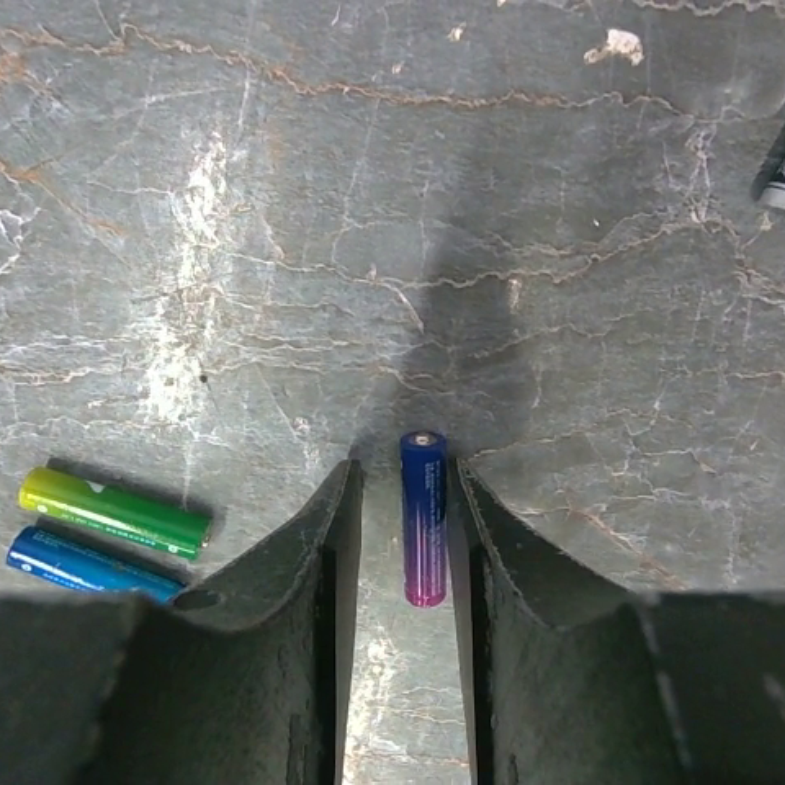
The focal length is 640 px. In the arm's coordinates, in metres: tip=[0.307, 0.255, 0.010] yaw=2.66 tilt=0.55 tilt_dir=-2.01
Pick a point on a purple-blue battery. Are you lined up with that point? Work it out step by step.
Purple-blue battery: pixel (422, 448)
Going straight down, the gripper lands at: (401, 471)
Error right in the image ≈ 0.004 m
Error up in the image ≈ 0.007 m
Image right, in the arm's axes = (cos(yaw), sin(yaw)) = (cos(2.66), sin(2.66)) = (-0.886, 0.463)
Image up, in the arm's axes = (-sin(yaw), cos(yaw)) = (-0.463, -0.886)
Move = error right × image right + error up × image up = 0.004 × (-0.886, 0.463) + 0.007 × (-0.463, -0.886) = (-0.007, -0.004) m
New position = tip + move = (0.307, 0.255) + (-0.007, -0.004) = (0.300, 0.251) m
Length of the move = √((-0.007)² + (-0.004)²) = 0.008 m
Lined up (within 0.02 m)? 0.008 < 0.02, so yes
